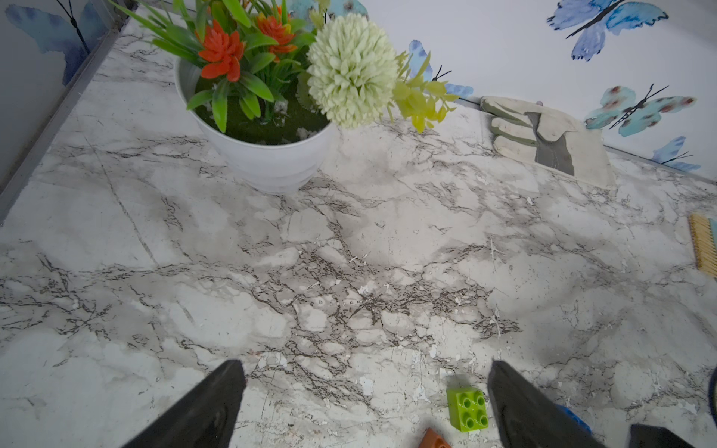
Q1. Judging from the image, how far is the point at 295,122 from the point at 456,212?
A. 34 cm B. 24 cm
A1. B. 24 cm

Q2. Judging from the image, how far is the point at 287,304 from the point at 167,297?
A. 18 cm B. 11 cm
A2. B. 11 cm

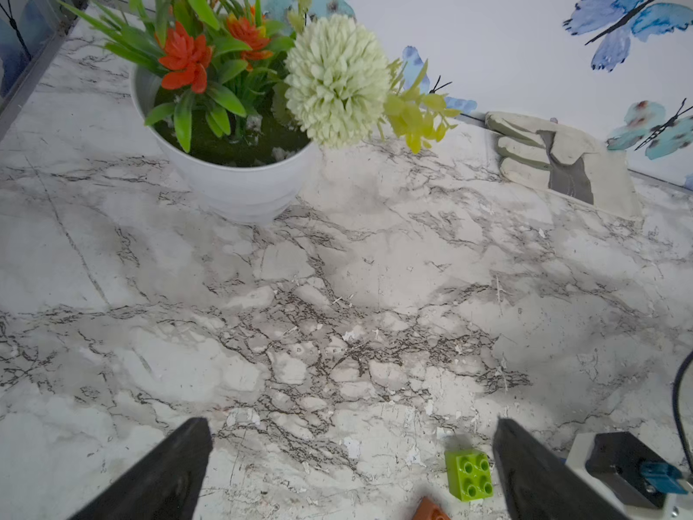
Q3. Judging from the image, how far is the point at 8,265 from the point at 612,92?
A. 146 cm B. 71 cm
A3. B. 71 cm

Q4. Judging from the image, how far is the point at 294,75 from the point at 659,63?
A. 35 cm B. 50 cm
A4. B. 50 cm

